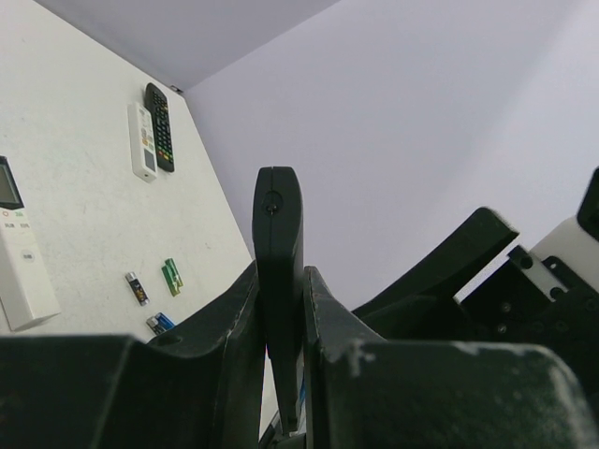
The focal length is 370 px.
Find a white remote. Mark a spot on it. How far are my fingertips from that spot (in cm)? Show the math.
Where the fingertips would meet: pixel (285, 271), depth ≈ 14.9 cm
White remote: pixel (140, 119), depth ≈ 60.1 cm
Ahead = object depth - fingertip depth = 60.1 - 14.9 = 45.2 cm
Right of the fingertips ≈ -25.3 cm
Down from the fingertips ≈ -19.7 cm
Straight-line distance = √(ahead² + right² + down²) = √(45.2² + (-25.3)² + (-19.7)²) = 55.4 cm
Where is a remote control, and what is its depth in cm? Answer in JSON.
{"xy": [156, 105], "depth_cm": 66.9}
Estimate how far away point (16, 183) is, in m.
0.35
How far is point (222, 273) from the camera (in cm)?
67.6
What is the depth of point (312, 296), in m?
0.10
